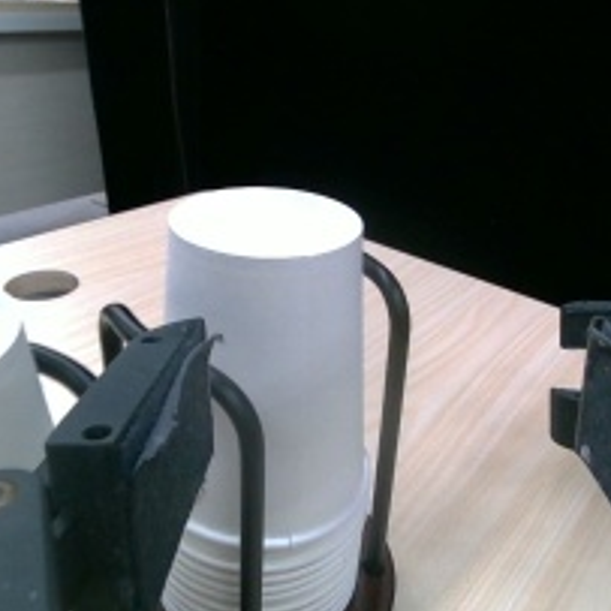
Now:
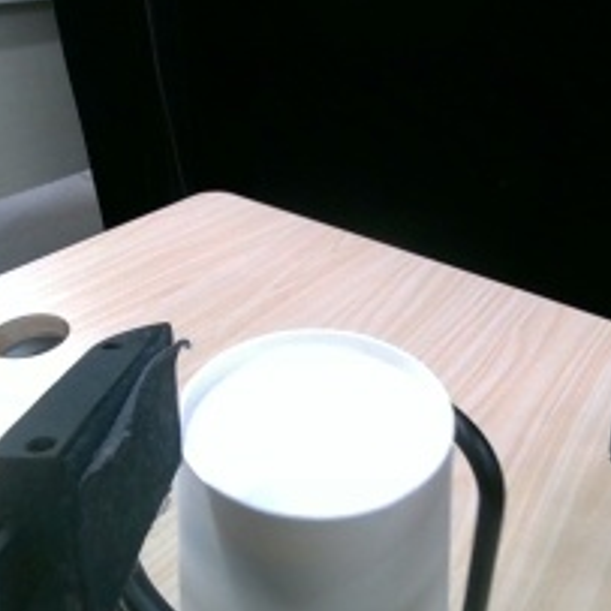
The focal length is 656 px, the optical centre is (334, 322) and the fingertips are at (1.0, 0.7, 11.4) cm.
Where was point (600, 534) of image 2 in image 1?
[523, 455]
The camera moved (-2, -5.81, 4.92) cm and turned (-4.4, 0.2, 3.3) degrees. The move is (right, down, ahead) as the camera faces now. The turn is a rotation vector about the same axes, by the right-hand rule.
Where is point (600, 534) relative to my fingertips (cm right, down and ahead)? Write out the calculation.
In image 1: (523, 455)
Lens distortion: small
Corrected for the turn = (523, 455) rotated by (4.4, -0.2, -3.3) degrees = (524, 392)
Shift in y = 392 - 534 = -142 px
Pixels from centre = 392 - 322 = 70 px
Depth = (focal length * move down - pixels from centre * move ahead) / shift = (656 * (-5.81) - 70 * 4.92) / (-142) = (-3811.36 - 344.4) / (-142) = -4155.76 / (-142) = 29.3 cm
Right of the camera = (x - centre x) * depth / focal length = (600 - 334) * 29.3 / 656 = 11.9 cm
Down from the camera = (y - centre y) * depth / focal length = (534 - 322) * 29.3 / 656 = 9.5 cm
Offset = (right, down, depth) - fingertips = (11.9, 9.5, 29.3) - (1.0, 0.7, 11.4) = (10.9, 8.8, 17.9) cm
Between the fingers? no
